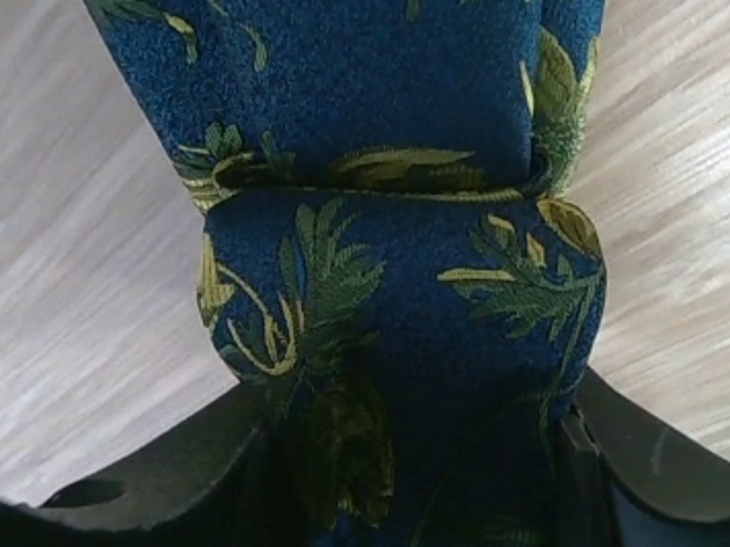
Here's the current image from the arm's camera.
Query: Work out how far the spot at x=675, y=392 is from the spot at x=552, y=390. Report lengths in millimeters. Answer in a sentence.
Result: The spot at x=675, y=392 and the spot at x=552, y=390 sit about 117 millimetres from each other.
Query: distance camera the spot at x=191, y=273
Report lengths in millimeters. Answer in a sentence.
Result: From the lens, the spot at x=191, y=273 is about 150 millimetres away.
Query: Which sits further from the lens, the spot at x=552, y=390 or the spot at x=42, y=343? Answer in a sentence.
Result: Of the spot at x=42, y=343 and the spot at x=552, y=390, the one sitting further away is the spot at x=42, y=343.
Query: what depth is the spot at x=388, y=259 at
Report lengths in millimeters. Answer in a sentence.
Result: The estimated depth of the spot at x=388, y=259 from the camera is 88 millimetres.
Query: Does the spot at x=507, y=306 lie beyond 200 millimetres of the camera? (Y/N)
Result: N
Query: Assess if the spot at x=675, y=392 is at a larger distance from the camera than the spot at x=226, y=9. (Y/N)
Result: Y
